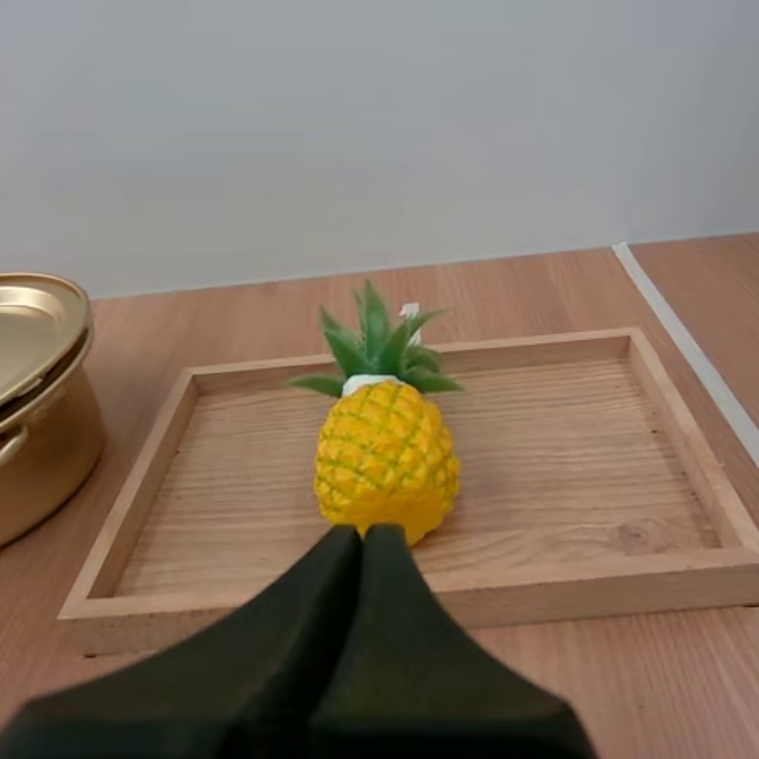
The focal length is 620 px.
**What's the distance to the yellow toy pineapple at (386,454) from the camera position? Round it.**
I'd say 22 centimeters.

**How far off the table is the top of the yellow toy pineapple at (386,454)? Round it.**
Its top is 7 centimeters up.

